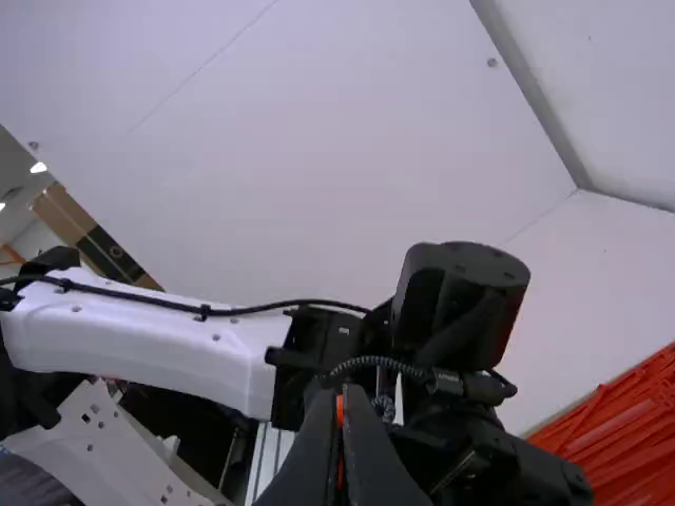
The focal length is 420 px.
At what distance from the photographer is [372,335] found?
27.5cm

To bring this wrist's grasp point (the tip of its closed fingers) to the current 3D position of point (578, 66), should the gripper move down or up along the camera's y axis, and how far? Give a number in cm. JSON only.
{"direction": "up", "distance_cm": 32.3}

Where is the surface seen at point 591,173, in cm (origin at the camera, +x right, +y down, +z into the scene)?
(47.7, -16.0, 77.5)

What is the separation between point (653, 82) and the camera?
517mm

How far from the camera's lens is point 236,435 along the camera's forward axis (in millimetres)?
2265

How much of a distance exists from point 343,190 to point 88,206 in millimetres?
481

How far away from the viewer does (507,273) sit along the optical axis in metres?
0.231

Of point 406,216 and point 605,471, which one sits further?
point 406,216

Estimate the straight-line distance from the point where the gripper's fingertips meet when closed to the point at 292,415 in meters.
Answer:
0.181

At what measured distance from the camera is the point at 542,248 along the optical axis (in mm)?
738

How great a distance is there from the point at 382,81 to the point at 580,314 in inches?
19.60

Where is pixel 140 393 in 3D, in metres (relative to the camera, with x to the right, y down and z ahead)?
(-0.898, 0.616, 1.861)

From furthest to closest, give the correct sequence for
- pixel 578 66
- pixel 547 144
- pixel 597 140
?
pixel 547 144 > pixel 597 140 > pixel 578 66

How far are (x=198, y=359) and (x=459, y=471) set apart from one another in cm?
16.5

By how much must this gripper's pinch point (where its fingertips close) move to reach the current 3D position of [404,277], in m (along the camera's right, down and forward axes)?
(0.037, -0.023, 0.146)

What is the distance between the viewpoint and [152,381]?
0.895ft

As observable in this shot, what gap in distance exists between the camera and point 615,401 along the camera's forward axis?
43.1 centimetres

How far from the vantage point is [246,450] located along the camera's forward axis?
2.104 meters

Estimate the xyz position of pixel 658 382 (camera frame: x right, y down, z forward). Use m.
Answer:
(0.324, 0.126, 0.414)

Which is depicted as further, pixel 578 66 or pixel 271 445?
pixel 271 445

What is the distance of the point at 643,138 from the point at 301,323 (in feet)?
1.974

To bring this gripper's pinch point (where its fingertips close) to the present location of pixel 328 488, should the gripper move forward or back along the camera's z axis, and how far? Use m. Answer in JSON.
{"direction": "back", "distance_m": 0.037}

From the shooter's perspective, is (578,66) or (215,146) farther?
(215,146)

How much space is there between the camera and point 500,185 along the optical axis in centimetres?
79.8

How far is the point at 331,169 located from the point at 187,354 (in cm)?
56.6

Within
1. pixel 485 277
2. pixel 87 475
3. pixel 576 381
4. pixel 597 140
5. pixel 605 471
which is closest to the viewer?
pixel 485 277

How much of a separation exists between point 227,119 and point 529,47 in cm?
53.7
